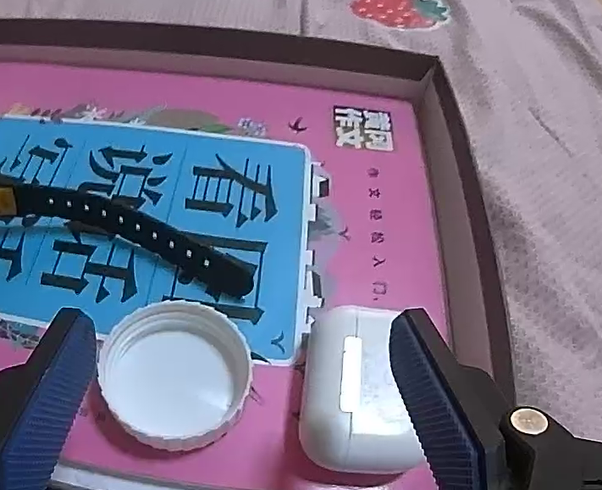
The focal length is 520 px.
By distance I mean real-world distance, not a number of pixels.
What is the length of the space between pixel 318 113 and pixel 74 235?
5.46 inches

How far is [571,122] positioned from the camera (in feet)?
1.00

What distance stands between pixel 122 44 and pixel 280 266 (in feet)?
0.51

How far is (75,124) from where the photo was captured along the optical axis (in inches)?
9.54

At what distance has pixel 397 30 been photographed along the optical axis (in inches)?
13.47

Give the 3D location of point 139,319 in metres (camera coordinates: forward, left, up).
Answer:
(0.170, 0.054, -0.026)

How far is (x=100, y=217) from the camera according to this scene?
197 millimetres

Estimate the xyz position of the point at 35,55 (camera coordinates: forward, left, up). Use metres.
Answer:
(0.261, 0.154, 0.108)

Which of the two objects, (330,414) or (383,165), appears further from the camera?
(383,165)

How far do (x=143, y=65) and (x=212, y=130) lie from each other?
2.49 inches

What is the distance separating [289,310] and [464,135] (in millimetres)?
112

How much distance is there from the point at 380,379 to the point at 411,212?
9.4 centimetres

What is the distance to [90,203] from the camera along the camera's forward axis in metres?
0.19

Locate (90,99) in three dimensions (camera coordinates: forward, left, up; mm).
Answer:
(255, 112, 76)

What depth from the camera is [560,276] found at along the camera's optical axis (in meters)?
0.23

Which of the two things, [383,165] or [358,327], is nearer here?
[358,327]

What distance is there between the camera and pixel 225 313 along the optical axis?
0.640 ft

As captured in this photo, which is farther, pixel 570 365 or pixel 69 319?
pixel 570 365

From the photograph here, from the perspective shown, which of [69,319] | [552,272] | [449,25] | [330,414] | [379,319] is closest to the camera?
[69,319]

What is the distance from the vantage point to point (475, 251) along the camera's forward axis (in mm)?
203

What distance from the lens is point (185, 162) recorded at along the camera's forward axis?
0.23 m

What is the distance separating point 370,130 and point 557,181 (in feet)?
0.37

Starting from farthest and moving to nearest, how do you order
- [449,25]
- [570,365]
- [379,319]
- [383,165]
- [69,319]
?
1. [449,25]
2. [383,165]
3. [570,365]
4. [379,319]
5. [69,319]
